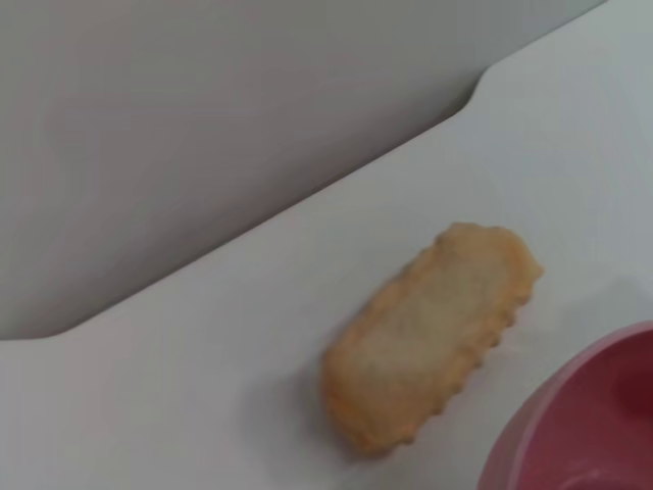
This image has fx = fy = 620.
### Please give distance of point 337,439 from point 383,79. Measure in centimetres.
23.8 cm

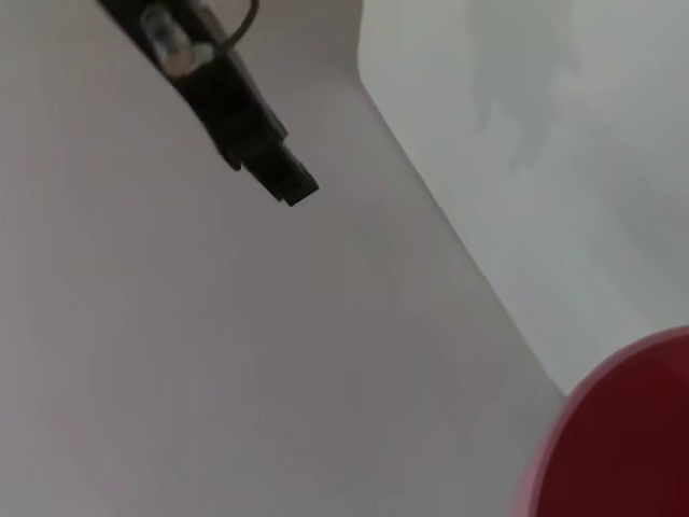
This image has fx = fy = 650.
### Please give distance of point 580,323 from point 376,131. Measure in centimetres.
29.6 cm

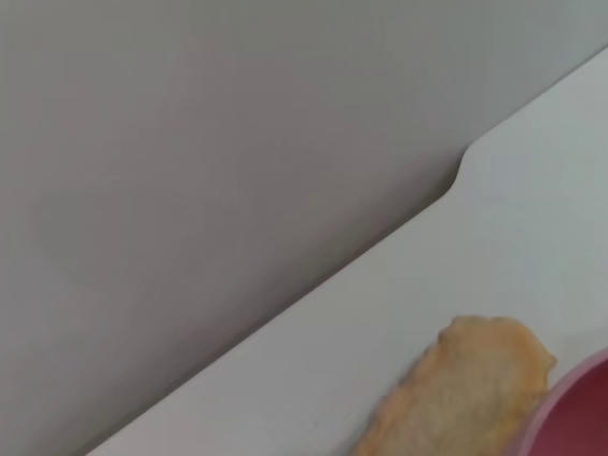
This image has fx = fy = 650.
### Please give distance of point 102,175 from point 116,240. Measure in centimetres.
4.2 cm

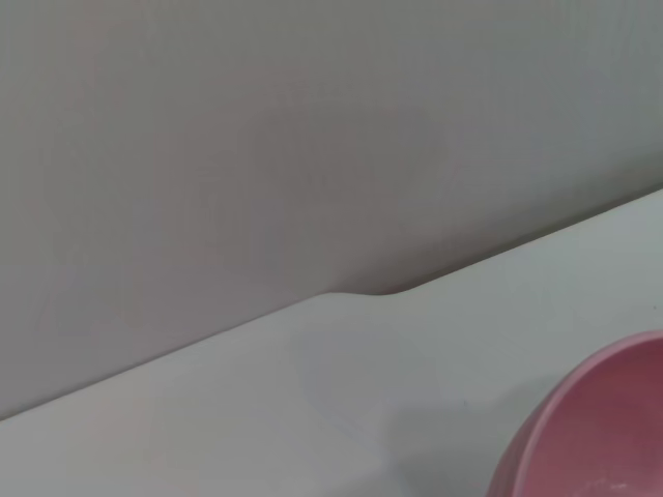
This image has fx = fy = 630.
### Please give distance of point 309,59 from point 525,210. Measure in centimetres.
21.0 cm

